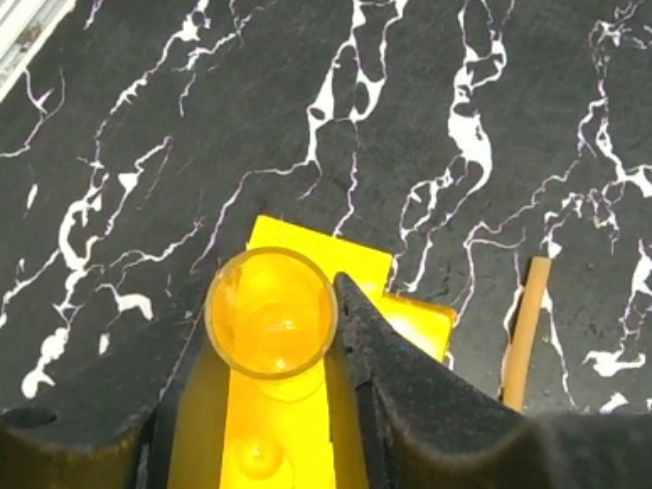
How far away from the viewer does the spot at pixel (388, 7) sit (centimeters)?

Its depth is about 31.4 centimeters.

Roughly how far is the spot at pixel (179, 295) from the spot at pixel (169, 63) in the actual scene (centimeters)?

I'd say 10.0 centimeters.

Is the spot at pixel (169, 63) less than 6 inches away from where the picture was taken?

no

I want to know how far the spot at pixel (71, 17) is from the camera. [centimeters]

The depth is 30.6 centimeters.

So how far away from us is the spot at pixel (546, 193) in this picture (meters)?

I'd estimate 0.302 meters.

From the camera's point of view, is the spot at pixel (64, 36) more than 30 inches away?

no

